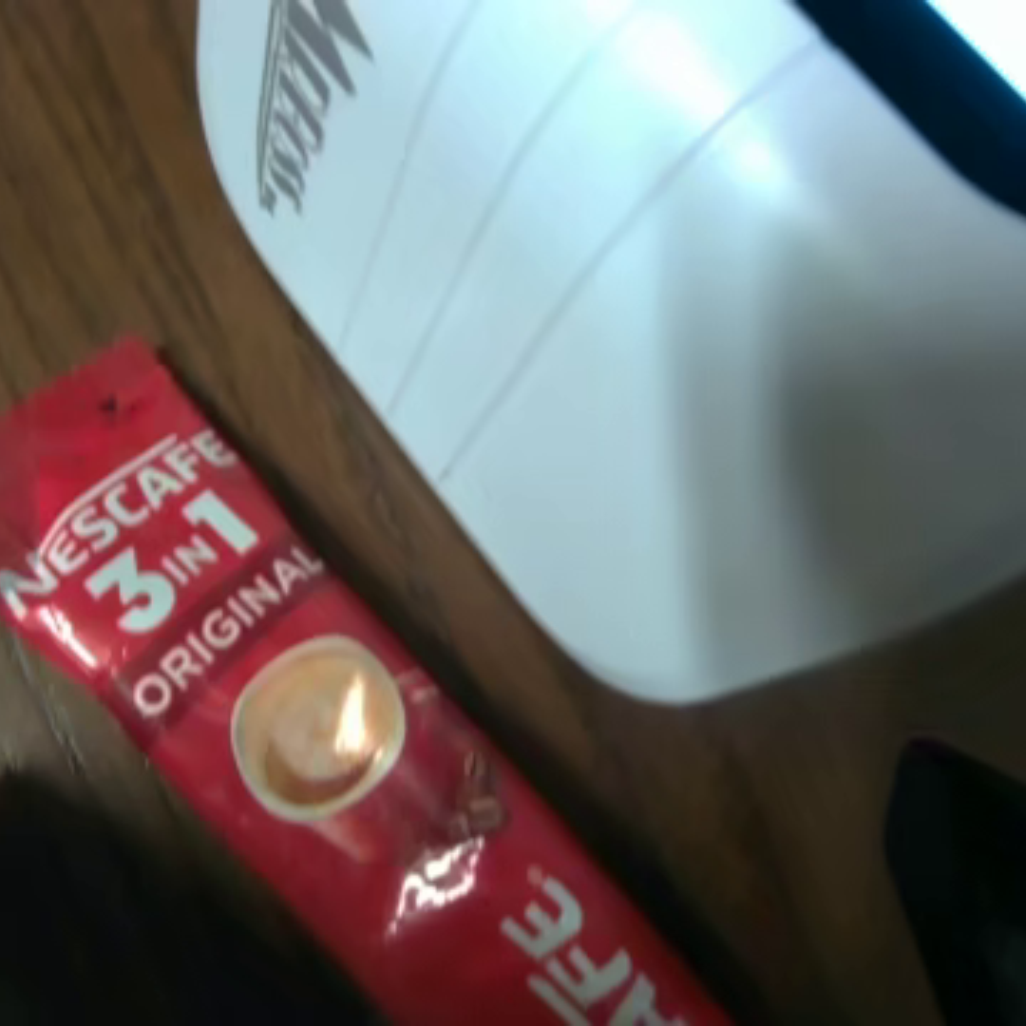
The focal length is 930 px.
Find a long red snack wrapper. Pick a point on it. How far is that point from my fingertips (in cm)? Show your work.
Where the fingertips would meet: at (394, 848), depth: about 9.5 cm
Long red snack wrapper: at (109, 522), depth: about 10.6 cm
Forward = object depth - fingertip depth = 10.6 - 9.5 = 1.1 cm
Right of the fingertips: about -3.3 cm
Down from the fingertips: about -3.3 cm
Total distance = sqrt(forward^2 + right^2 + down^2) = sqrt(1.1^2 + (-3.3)^2 + (-3.3)^2) = 4.8 cm
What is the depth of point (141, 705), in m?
0.100
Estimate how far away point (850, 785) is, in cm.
10.9
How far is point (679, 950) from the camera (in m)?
0.103
